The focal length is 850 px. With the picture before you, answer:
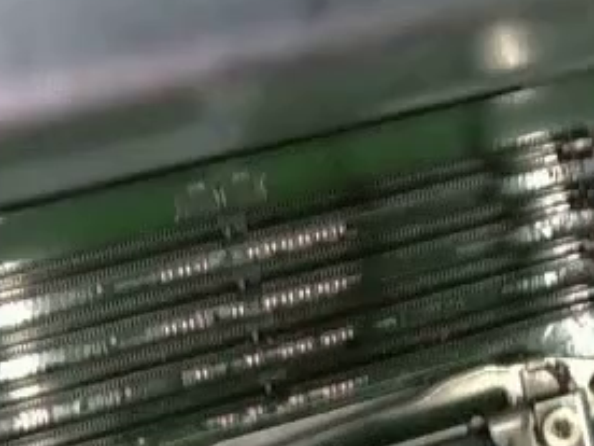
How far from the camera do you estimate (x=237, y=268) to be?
0.168m

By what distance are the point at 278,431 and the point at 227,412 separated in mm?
11

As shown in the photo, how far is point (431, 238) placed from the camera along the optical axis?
17.1 centimetres

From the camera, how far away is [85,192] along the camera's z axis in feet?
0.549

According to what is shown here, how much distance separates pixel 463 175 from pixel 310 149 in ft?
0.103

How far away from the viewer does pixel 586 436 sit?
0.170 metres

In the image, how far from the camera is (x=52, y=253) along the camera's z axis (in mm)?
167

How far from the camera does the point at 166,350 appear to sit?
0.168 m

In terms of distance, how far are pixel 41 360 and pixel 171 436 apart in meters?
0.029

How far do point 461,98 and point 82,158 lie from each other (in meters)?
0.073

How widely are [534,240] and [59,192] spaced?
0.309ft

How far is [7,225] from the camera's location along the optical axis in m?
0.166

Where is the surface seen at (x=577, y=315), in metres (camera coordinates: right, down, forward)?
(0.059, 0.019, 0.174)

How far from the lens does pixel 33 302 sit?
0.544 ft

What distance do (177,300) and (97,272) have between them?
0.016 meters

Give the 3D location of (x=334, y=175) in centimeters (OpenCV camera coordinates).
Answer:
(0.8, -0.9, 17.0)

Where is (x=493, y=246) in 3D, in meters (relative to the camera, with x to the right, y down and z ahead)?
(0.040, 0.005, 0.171)

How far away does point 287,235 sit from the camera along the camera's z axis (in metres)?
0.169
